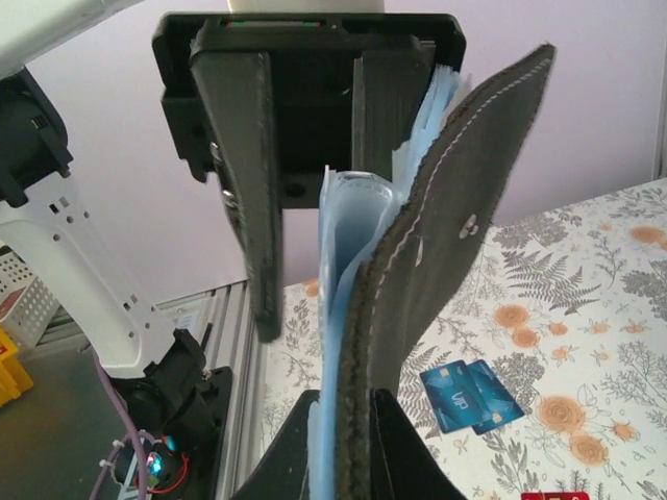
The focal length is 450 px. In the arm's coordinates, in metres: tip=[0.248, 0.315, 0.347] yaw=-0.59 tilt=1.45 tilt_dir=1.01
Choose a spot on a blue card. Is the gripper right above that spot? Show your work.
Blue card: at (453, 395)
Going straight down, the gripper lands: below the image
Error right in the image ≈ 0.029 m
Error up in the image ≈ 0.272 m
Image right, in the arm's axes = (cos(yaw), sin(yaw)) = (cos(-0.59), sin(-0.59)) = (0.831, -0.556)
Image up, in the arm's axes = (-sin(yaw), cos(yaw)) = (0.556, 0.831)
Move = error right × image right + error up × image up = 0.029 × (0.831, -0.556) + 0.272 × (0.556, 0.831) = (0.175, 0.210) m
Target = tip + move = (0.248, 0.315) + (0.175, 0.210) = (0.423, 0.525) m
Distance to move = √(0.175² + 0.210²) = 0.273 m
Lined up (within 0.02 m)? 0.273 ≥ 0.02, so no
